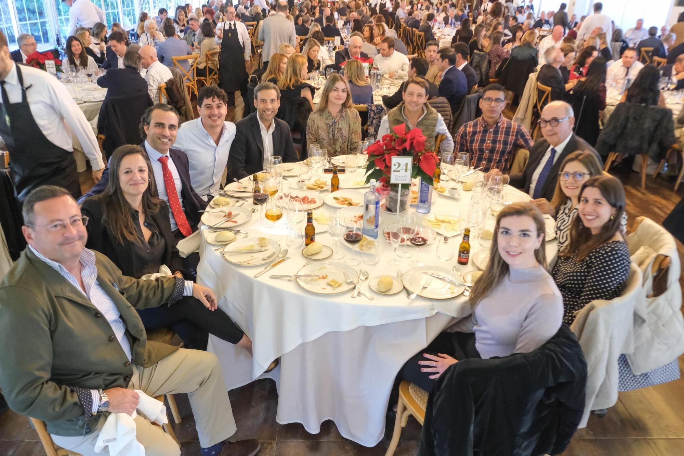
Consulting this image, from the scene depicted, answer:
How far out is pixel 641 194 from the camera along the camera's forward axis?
4.89 m

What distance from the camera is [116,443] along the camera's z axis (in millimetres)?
1550

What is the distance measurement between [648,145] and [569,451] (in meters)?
3.78

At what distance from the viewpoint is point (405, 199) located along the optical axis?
8.03 feet

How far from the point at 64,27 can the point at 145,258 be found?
875 centimetres

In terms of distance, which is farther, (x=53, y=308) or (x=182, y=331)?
(x=182, y=331)

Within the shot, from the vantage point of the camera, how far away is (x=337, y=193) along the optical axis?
8.86ft

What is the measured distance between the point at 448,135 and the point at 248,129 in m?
1.56

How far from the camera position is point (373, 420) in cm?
207

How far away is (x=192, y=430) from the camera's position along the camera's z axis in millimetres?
2238

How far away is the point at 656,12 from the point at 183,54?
421 inches

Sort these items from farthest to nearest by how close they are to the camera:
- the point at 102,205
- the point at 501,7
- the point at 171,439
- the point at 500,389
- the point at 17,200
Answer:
the point at 501,7, the point at 17,200, the point at 102,205, the point at 171,439, the point at 500,389

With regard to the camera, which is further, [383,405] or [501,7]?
[501,7]

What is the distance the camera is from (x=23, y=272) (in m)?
1.52

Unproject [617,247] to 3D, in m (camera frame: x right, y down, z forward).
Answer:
(1.09, 0.08, 1.88)

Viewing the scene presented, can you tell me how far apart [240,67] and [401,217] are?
625 centimetres

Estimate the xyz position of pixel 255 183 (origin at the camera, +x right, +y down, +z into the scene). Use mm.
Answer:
(-487, -253, 2682)

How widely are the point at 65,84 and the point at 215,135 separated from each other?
3344mm

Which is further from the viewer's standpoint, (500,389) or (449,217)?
(449,217)

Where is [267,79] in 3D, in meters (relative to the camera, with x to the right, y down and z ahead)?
(-0.80, -1.60, 5.12)

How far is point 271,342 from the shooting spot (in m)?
2.03

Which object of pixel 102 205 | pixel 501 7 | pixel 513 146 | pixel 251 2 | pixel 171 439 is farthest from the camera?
pixel 251 2

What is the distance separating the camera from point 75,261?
167 cm
